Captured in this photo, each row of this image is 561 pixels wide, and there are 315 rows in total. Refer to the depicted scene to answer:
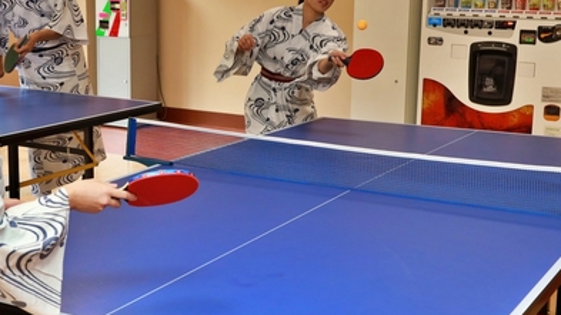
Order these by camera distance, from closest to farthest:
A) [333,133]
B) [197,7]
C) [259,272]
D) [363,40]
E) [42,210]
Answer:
1. [42,210]
2. [259,272]
3. [333,133]
4. [363,40]
5. [197,7]

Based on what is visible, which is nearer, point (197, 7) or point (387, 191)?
point (387, 191)

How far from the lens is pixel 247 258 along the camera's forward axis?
2325 millimetres

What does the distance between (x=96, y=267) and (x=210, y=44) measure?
6.36 meters

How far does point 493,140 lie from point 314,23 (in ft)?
3.45

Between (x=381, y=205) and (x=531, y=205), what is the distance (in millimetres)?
450

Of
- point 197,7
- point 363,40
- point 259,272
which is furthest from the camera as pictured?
point 197,7

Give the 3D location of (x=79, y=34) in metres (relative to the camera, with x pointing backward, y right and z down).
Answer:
(-5.01, -1.11, -0.68)

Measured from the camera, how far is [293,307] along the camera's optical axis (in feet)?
6.61

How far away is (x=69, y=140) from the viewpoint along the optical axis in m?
5.04

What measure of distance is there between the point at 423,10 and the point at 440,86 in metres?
0.56

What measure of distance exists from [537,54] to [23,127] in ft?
12.8

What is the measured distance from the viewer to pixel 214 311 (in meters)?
1.97

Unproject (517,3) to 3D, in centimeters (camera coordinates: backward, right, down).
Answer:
(-649, 162, -106)

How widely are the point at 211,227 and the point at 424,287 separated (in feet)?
2.21

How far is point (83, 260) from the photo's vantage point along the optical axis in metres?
2.27

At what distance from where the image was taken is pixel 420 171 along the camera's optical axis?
129 inches

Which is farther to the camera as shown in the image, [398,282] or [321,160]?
[321,160]

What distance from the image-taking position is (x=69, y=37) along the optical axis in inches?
197

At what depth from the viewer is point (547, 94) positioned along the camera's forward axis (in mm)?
6445

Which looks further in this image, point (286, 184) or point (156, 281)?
point (286, 184)

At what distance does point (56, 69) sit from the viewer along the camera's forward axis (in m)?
5.05

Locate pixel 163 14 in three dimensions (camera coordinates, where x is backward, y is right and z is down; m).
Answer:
(-8.69, -1.11, -1.35)
